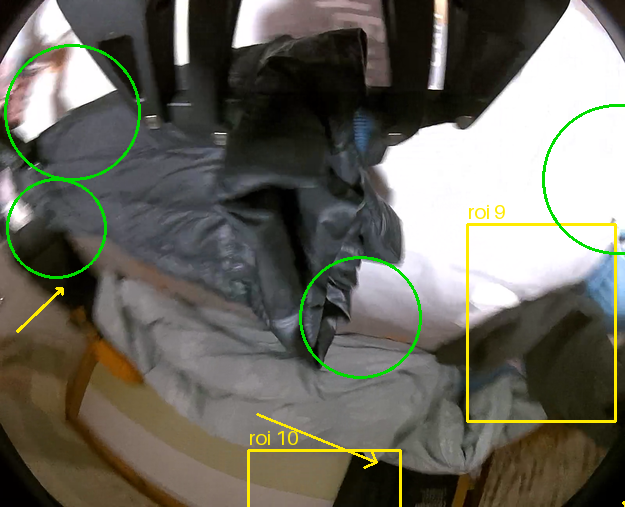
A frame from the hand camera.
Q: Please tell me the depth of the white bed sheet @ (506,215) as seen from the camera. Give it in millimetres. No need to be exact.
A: From where the picture was taken, the white bed sheet @ (506,215) is about 185 mm away.
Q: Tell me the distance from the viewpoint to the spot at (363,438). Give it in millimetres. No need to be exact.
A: The distance between the lens and the spot at (363,438) is 478 mm.
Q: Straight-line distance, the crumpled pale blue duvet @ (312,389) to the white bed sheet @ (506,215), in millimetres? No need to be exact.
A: Taking depth into account, the crumpled pale blue duvet @ (312,389) and the white bed sheet @ (506,215) are 482 mm apart.
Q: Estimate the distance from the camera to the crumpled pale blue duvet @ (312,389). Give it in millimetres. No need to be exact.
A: In this image, the depth of the crumpled pale blue duvet @ (312,389) is roughly 457 mm.
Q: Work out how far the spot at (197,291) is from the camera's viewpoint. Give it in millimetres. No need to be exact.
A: Looking through the camera, the spot at (197,291) is about 502 mm away.
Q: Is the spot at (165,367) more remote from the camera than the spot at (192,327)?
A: Yes.
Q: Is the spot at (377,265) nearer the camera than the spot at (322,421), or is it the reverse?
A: Checking the spot at (377,265) against the spot at (322,421), the one with less depth is the spot at (377,265).
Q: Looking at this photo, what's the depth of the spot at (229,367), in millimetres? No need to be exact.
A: From the look of it, the spot at (229,367) is 462 mm from the camera.
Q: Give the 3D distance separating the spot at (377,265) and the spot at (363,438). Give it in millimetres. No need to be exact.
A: distance from the spot at (377,265) to the spot at (363,438) is roughly 524 mm
